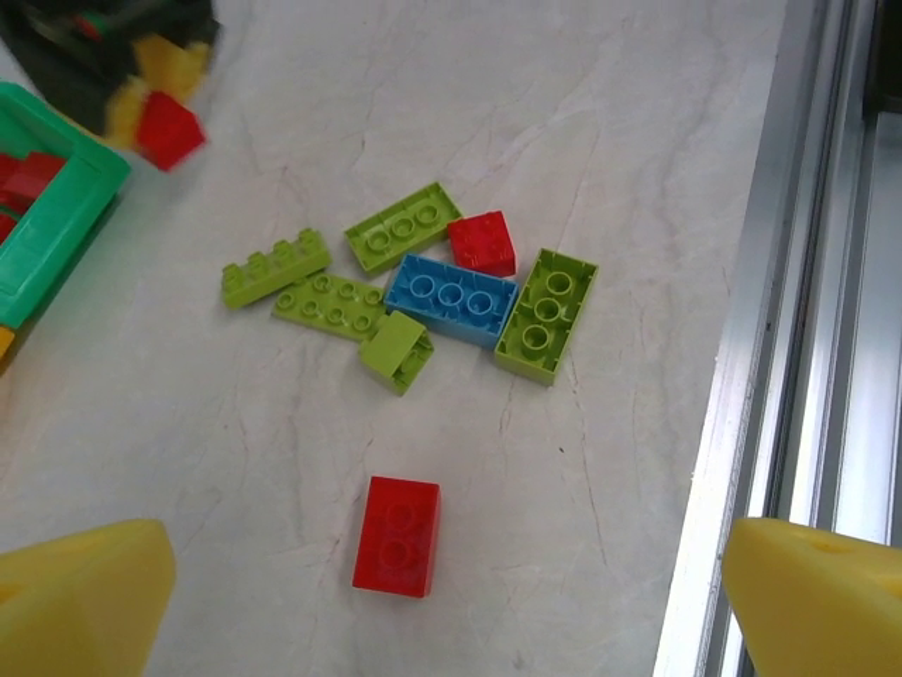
fingertips → the loose red brick:
16.0 centimetres
